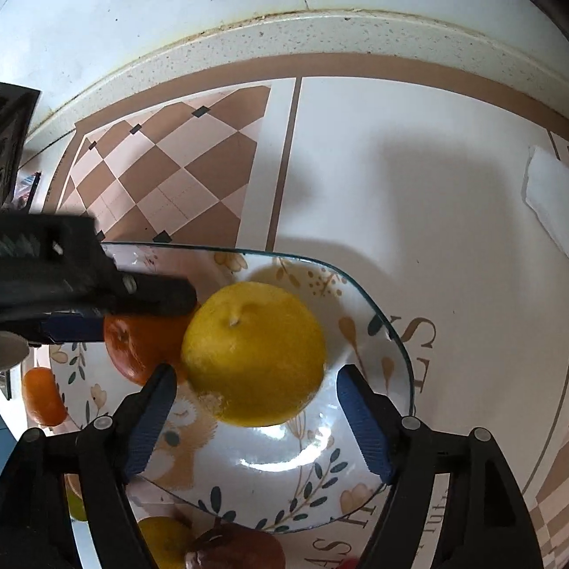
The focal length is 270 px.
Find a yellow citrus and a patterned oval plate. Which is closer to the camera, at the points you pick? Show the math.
Yellow citrus: at (253, 346), depth ≈ 9.2 cm
Patterned oval plate: at (285, 477), depth ≈ 13.1 cm
Compare the depths: 9.2 < 13.1
Closer to the camera: yellow citrus
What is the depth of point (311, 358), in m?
0.098
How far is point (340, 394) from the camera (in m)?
0.105
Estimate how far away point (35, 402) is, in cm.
18.1
